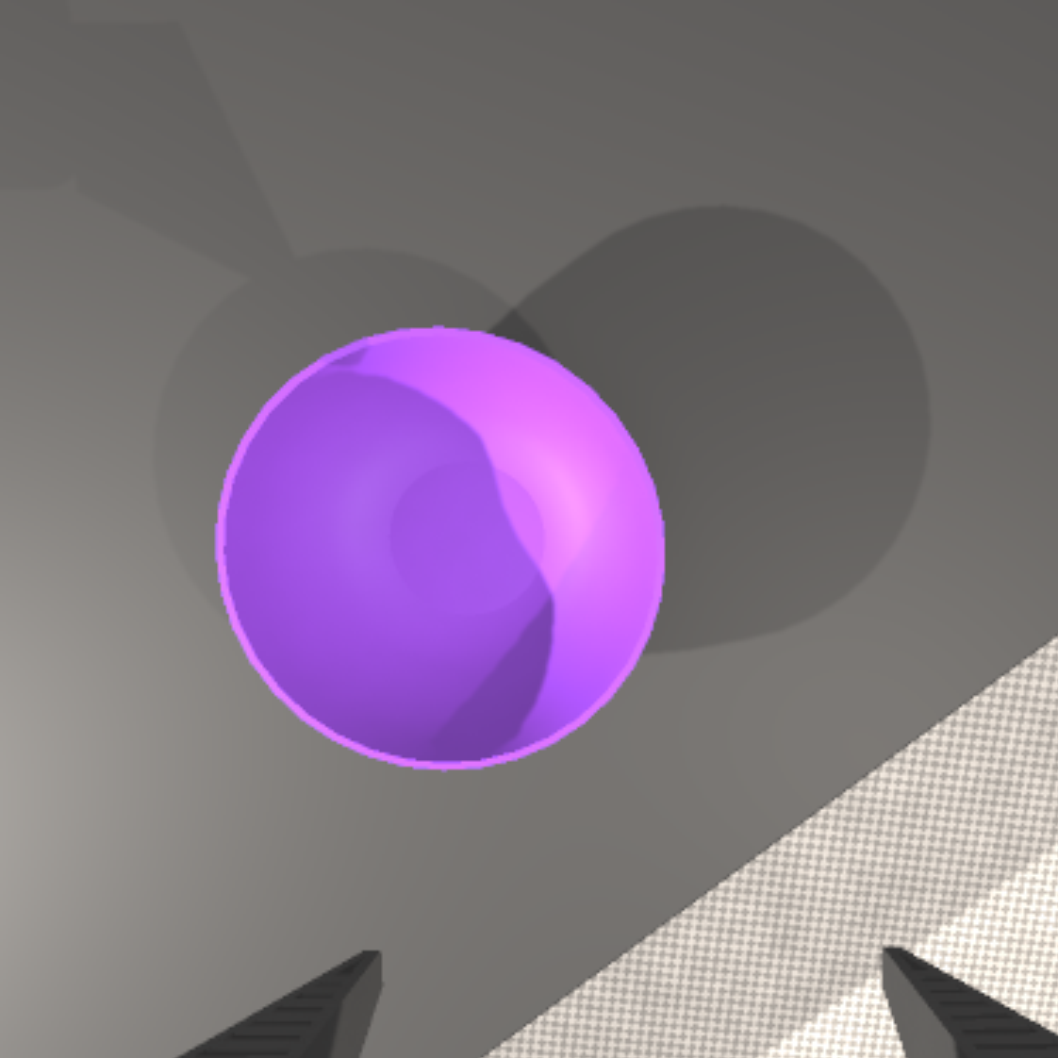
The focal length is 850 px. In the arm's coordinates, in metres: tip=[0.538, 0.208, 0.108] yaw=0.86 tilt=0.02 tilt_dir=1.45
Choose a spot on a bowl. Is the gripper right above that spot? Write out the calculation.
Bowl: at (439, 547)
Going straight down, the gripper lands at: (623, 677)
Error right in the picture ≈ -0.080 m
Error up in the picture ≈ 0.044 m
Picture right, in the arm's axes = (cos(yaw), sin(yaw)) = (cos(0.86), sin(0.86)) = (0.652, 0.758)
Picture up, in the arm's axes = (-sin(yaw), cos(yaw)) = (-0.758, 0.652)
Move = error right × picture right + error up × picture up = -0.080 × (0.652, 0.758) + 0.044 × (-0.758, 0.652) = (-0.086, -0.032) m
Goal = tip + move = (0.538, 0.208) + (-0.086, -0.032) = (0.452, 0.176) m
Length of the move = √((-0.086)² + (-0.032)²) = 0.092 m
Lined up (within 0.02 m)? 0.092 ≥ 0.02, so no
